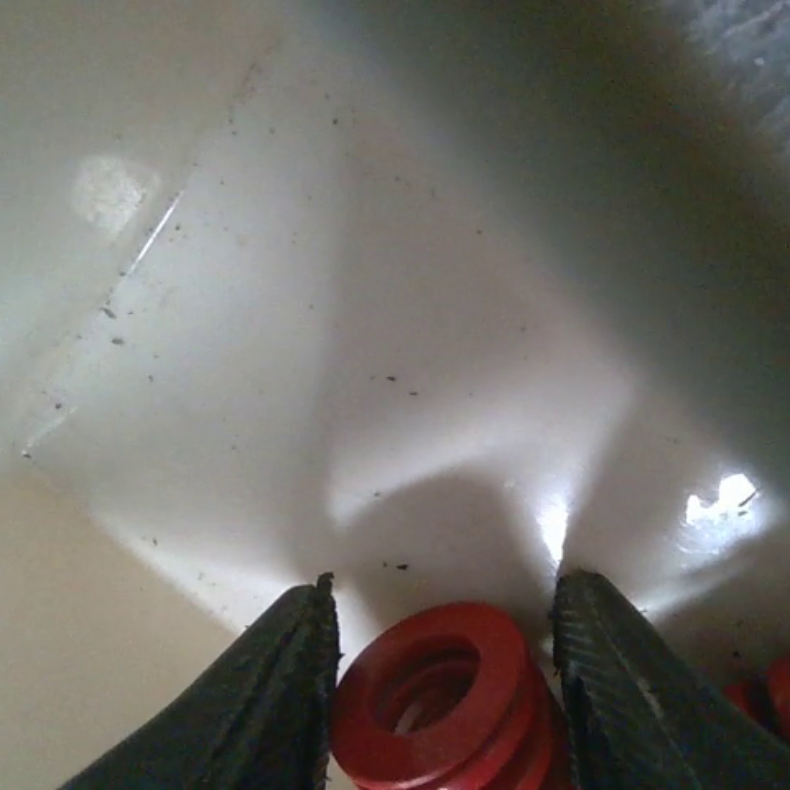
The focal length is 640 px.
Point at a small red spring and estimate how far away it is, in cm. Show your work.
Location: (464, 665)
Edge pixels: (336, 696), (550, 696)
Size in pixels = 550 − 336 = 214 px
True size ≈ 3.0 cm
Depth = focal length × true size ÷ size in pixels = 640 × 3.0 ÷ 214 = 9.0 cm
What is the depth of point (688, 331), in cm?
7.7
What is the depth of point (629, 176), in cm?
7.1
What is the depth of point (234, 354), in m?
0.090
